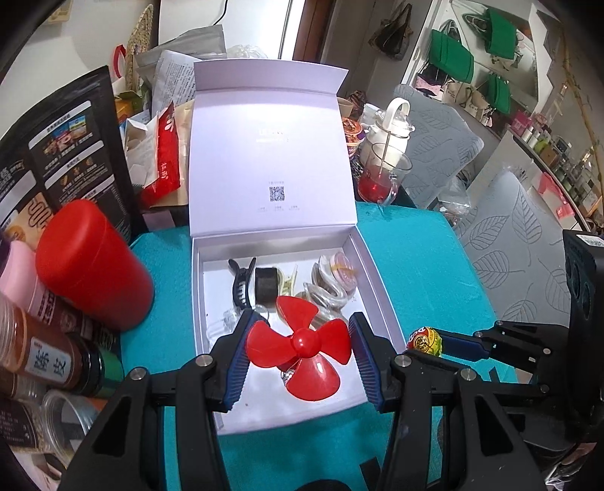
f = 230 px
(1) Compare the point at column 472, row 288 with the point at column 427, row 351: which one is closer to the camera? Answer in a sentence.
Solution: Comparing the point at column 472, row 288 with the point at column 427, row 351, the nearer to the camera is the point at column 427, row 351.
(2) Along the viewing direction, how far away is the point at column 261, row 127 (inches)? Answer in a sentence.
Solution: From the lens, the point at column 261, row 127 is about 10.9 inches away.
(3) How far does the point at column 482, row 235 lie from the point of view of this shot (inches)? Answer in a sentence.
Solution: The estimated depth of the point at column 482, row 235 from the camera is 17.6 inches.
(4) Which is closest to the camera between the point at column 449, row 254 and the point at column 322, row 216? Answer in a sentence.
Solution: For the point at column 449, row 254 versus the point at column 322, row 216, closer to the camera is the point at column 322, row 216.
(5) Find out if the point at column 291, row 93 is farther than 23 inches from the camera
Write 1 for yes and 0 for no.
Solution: 0
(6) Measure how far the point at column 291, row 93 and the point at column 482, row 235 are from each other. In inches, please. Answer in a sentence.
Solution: Going straight from the point at column 291, row 93 to the point at column 482, row 235 covers 21.0 inches.
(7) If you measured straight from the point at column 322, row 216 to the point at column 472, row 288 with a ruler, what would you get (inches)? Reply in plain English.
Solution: Straight-line distance, the point at column 322, row 216 to the point at column 472, row 288: 13.3 inches.
